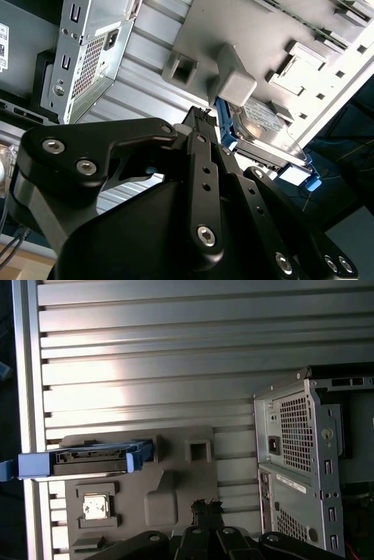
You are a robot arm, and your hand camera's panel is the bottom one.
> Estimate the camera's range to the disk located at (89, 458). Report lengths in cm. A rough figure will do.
22 cm.
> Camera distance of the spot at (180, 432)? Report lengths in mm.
367 mm.
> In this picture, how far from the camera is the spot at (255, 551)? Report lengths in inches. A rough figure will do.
4 in.
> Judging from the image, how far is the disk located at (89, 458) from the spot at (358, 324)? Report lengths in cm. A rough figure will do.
42 cm.
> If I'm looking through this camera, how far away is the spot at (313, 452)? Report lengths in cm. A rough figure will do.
21 cm.
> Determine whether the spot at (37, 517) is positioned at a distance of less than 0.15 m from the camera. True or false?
False.
